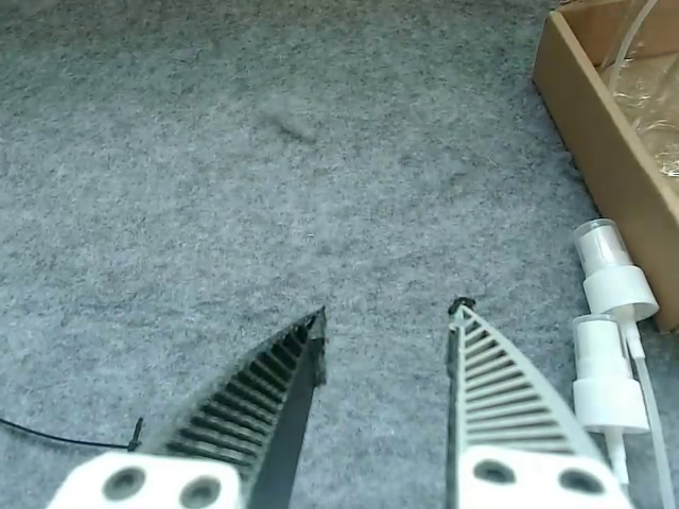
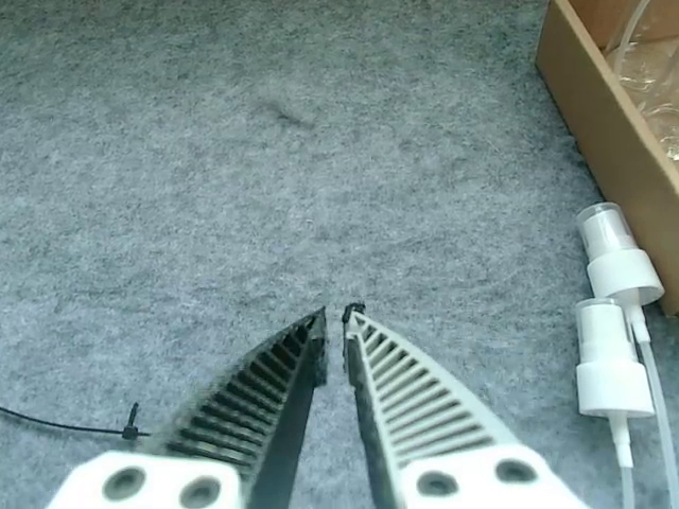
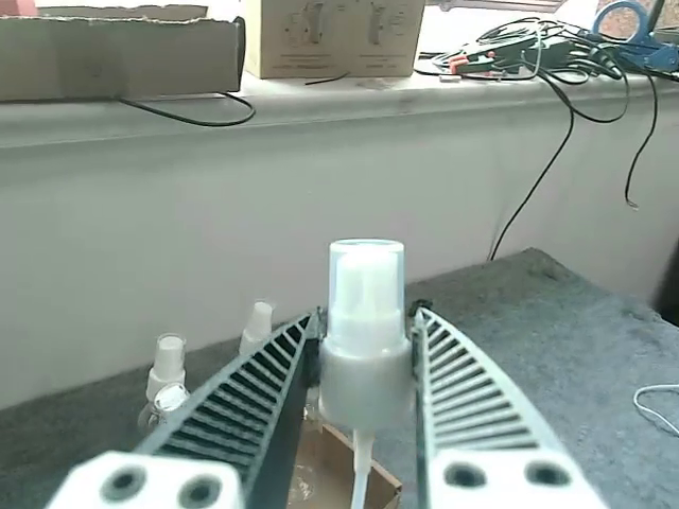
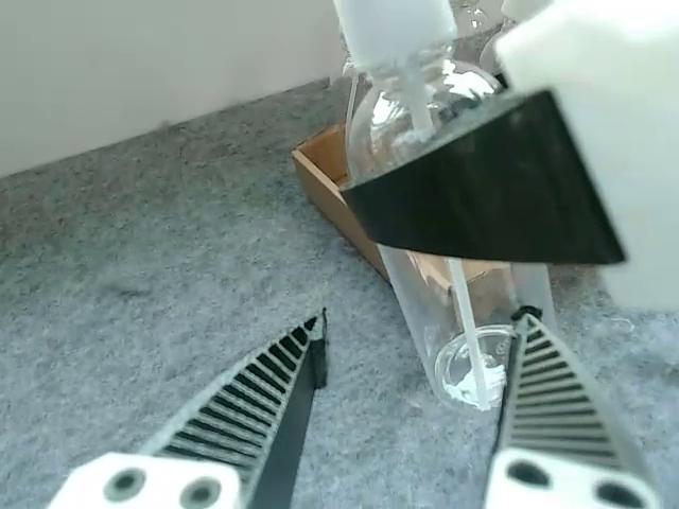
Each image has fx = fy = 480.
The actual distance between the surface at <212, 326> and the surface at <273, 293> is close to 1.6in.
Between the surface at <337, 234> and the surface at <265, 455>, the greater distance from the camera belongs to the surface at <337, 234>.
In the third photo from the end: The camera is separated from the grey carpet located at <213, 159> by 9.7in.
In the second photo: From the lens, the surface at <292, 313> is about 8.1in away.
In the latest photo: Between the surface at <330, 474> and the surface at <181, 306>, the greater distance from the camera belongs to the surface at <181, 306>.
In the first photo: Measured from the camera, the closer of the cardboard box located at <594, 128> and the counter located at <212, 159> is the cardboard box.
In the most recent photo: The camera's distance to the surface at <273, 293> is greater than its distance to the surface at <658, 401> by 2.9in.
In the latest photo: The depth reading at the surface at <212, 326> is 11.0in.
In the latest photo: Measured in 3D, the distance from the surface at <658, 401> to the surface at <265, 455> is 8.1in.
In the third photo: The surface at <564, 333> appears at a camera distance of 23.3in.
